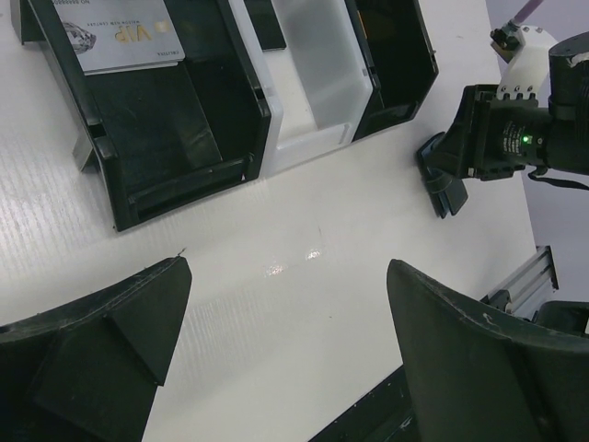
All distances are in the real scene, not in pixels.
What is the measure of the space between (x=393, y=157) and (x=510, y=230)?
1.080 ft

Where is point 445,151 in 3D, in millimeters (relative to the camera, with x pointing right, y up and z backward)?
(176, 87, -428)

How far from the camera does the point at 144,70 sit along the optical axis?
11.13 inches

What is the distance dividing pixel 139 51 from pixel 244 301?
0.222 metres

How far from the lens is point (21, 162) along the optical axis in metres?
0.236

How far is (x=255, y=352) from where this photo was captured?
327 mm

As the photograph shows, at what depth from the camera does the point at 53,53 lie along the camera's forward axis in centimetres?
18.5

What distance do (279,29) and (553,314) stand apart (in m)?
0.480

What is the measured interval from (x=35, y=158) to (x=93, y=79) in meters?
0.071

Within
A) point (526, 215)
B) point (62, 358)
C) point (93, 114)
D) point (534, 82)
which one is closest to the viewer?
point (62, 358)

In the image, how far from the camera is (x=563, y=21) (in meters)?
0.605

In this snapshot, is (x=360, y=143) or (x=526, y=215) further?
(x=526, y=215)

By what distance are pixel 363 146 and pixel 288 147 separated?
0.152 metres

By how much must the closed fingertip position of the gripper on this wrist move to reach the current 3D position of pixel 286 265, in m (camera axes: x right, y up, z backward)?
(-0.007, -0.024, -0.204)

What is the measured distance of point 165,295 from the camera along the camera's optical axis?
0.397 feet

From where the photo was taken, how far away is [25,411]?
0.064 metres

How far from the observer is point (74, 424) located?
0.251 ft

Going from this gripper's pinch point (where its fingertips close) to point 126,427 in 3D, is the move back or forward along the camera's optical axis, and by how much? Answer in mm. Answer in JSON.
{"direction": "back", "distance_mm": 53}

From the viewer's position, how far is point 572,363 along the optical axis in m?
0.047

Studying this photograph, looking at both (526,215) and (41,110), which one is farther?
(526,215)

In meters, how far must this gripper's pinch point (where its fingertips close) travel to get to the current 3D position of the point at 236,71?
0.173

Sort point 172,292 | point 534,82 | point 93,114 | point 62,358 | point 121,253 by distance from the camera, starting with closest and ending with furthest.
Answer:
point 62,358
point 172,292
point 93,114
point 121,253
point 534,82

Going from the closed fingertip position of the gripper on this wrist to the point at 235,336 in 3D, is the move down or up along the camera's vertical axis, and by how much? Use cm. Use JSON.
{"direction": "down", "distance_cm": 8.2}

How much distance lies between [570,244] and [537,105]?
471mm

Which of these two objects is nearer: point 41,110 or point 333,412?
point 41,110

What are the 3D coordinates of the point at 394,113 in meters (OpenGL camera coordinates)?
(0.109, 0.126, -0.409)

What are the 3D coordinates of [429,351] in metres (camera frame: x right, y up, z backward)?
(0.036, -0.035, -0.098)
